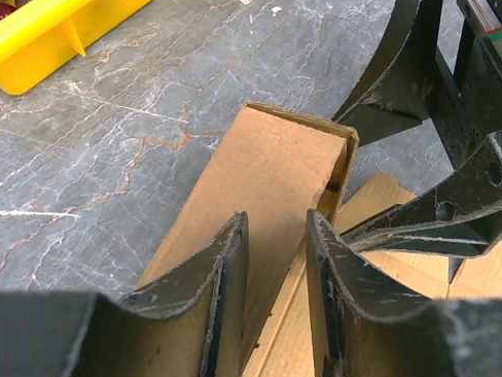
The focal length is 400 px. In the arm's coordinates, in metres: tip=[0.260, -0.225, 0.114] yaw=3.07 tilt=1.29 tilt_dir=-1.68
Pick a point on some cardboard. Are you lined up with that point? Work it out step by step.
Cardboard: pixel (279, 164)
Spot straight below the gripper: (273, 228)
Offset right in the image ≈ 0.002 m
Offset up in the image ≈ 0.028 m
Image right, in the arm's axes = (cos(yaw), sin(yaw)) = (cos(3.07), sin(3.07)) = (-0.997, 0.072)
Image up, in the arm's axes = (-sin(yaw), cos(yaw)) = (-0.072, -0.997)
Move = offset right × image right + offset up × image up = 0.002 × (-0.997, 0.072) + 0.028 × (-0.072, -0.997) = (-0.004, -0.028) m
Goal = tip + move = (0.260, -0.225) + (-0.004, -0.028) = (0.256, -0.253) m
Length of the move = √((-0.004)² + (-0.028)²) = 0.028 m
Lined up (within 0.02 m)? 0.028 ≥ 0.02, so no
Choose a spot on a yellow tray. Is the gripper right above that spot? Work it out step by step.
Yellow tray: pixel (25, 46)
Spot straight below the gripper: (273, 228)
Offset right in the image ≈ -0.135 m
Offset up in the image ≈ 0.114 m
Image right, in the arm's axes = (cos(yaw), sin(yaw)) = (cos(3.07), sin(3.07)) = (-0.997, 0.072)
Image up, in the arm's axes = (-sin(yaw), cos(yaw)) = (-0.072, -0.997)
Move = offset right × image right + offset up × image up = -0.135 × (-0.997, 0.072) + 0.114 × (-0.072, -0.997) = (0.126, -0.123) m
Goal = tip + move = (0.260, -0.225) + (0.126, -0.123) = (0.386, -0.348) m
Length of the move = √(0.126² + (-0.123)²) = 0.176 m
Lined up (within 0.02 m)? 0.176 ≥ 0.02, so no
